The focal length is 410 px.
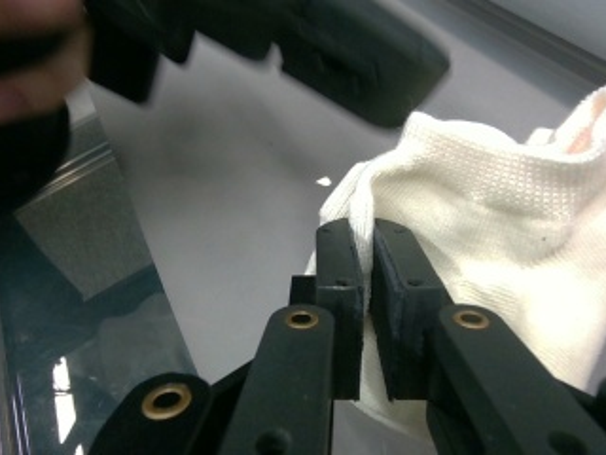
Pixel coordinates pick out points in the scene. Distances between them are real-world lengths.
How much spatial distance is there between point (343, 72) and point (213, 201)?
77mm

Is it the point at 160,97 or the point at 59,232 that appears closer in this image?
the point at 59,232

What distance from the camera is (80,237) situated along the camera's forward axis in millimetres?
159

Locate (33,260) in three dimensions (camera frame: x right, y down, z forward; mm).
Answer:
(-100, 12, 158)

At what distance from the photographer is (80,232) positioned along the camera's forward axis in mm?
161

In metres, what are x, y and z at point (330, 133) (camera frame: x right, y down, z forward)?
(0.011, -0.037, 0.162)

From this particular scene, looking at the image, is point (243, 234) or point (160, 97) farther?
point (160, 97)

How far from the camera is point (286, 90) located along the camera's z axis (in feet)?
0.598

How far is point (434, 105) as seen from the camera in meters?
0.159

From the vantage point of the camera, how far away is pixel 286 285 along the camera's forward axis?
0.131 meters

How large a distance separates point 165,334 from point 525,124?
144mm

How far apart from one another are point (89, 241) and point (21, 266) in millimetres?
26

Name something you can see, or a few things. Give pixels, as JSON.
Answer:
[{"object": "cream sock", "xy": [514, 211]}]

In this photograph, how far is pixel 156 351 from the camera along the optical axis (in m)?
0.128

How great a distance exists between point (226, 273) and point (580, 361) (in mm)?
101

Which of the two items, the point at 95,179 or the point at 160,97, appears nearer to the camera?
the point at 95,179

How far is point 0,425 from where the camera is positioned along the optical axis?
125 millimetres

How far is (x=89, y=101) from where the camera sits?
0.206 meters
